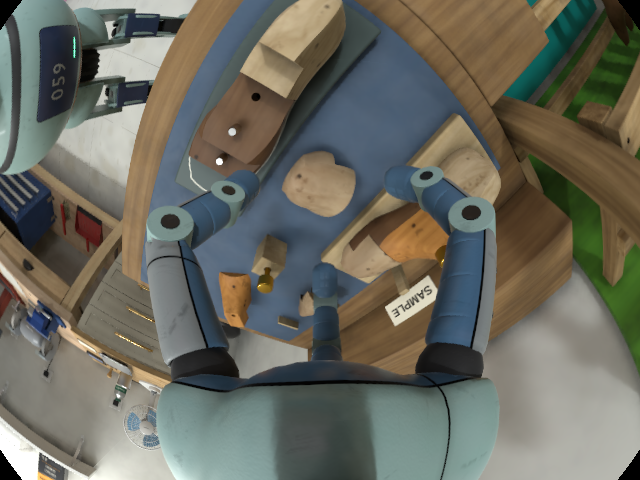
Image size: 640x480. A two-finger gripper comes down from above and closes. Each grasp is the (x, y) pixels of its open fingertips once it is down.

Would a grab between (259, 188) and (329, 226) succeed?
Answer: No

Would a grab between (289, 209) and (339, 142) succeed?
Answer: Yes

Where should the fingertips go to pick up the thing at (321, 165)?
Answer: [[282, 156], [352, 207]]

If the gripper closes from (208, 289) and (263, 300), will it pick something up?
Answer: Yes

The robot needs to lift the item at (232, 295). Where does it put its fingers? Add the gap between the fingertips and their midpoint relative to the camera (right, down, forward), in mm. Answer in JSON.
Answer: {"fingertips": [[216, 292], [255, 298]], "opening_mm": 63, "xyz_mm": [-127, 84, 324]}

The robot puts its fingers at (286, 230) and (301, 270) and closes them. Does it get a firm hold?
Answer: No

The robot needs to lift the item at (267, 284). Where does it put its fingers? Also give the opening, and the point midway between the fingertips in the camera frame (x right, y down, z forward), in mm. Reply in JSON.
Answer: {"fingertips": [[250, 263], [285, 269]], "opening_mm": 39, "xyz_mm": [-57, 29, 248]}

